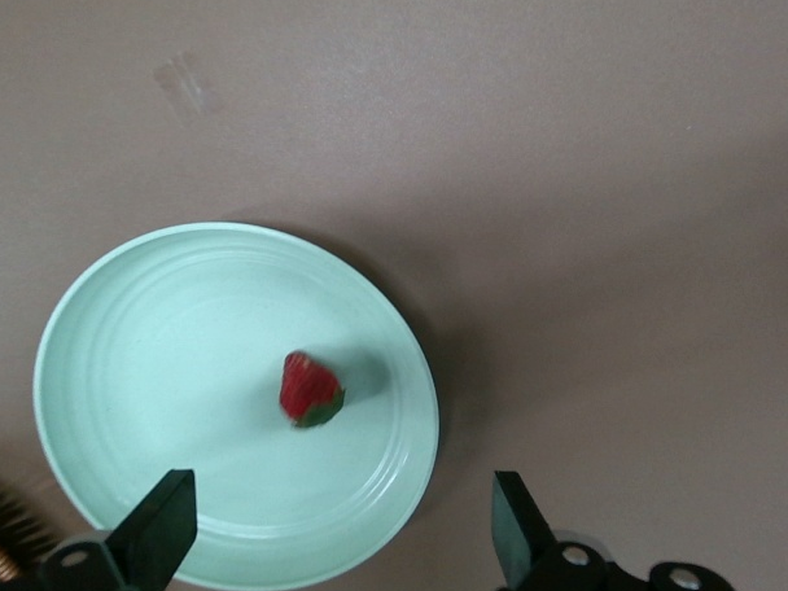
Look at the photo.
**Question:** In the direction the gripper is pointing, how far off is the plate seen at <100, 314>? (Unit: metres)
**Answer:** The approach depth from the fingertips to the plate seen at <100, 314> is about 0.085 metres.

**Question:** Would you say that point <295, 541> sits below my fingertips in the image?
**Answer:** Yes.

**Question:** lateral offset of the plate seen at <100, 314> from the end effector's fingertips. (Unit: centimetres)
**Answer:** The left-right offset of the plate seen at <100, 314> with respect to the end effector is 12.6 centimetres to the left.

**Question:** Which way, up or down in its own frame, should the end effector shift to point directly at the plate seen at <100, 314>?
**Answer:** In the gripper's frame, the vertical direction toward the plate seen at <100, 314> is up.

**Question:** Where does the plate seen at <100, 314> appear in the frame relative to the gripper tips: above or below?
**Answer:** In the frame, the plate seen at <100, 314> is above the gripper tips.

